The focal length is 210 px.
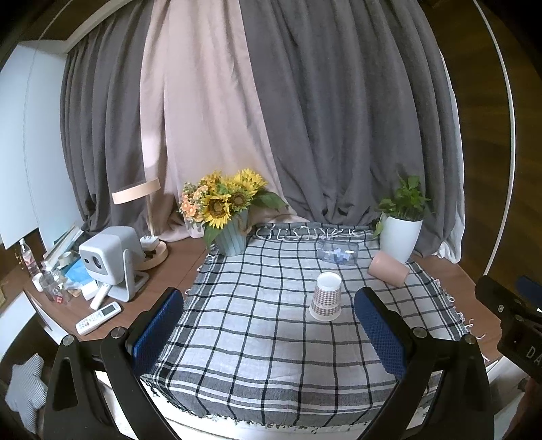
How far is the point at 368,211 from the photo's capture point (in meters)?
0.73

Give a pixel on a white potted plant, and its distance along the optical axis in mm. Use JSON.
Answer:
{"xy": [401, 233], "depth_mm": 530}

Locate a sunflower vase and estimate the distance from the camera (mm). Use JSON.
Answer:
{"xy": [230, 237], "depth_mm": 665}

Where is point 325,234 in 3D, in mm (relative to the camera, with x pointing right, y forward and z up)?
(214, 762, -17)

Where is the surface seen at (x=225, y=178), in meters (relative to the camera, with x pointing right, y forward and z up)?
(-0.135, 0.635, 0.162)

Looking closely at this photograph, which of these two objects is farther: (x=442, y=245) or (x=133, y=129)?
(x=133, y=129)

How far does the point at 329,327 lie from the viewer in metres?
0.40

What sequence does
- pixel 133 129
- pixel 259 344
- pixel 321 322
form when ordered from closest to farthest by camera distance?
pixel 259 344
pixel 321 322
pixel 133 129

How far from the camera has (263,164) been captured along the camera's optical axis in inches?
27.89

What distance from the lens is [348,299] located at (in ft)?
1.55

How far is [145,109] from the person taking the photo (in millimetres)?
608

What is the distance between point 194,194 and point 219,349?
41.1cm

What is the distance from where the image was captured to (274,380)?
0.30m

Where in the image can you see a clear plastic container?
[337,252]

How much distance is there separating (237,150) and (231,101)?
17.8 centimetres

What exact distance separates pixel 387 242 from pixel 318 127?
1.406 ft

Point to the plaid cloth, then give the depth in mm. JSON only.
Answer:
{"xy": [257, 338], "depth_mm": 392}

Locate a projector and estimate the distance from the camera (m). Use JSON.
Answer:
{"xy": [108, 260], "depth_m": 0.418}

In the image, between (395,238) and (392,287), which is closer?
(392,287)

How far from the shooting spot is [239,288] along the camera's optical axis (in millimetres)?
543

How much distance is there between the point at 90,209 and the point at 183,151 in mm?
695

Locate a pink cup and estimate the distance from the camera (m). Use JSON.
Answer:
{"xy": [389, 269], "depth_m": 0.487}

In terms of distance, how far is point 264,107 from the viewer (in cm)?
65.6
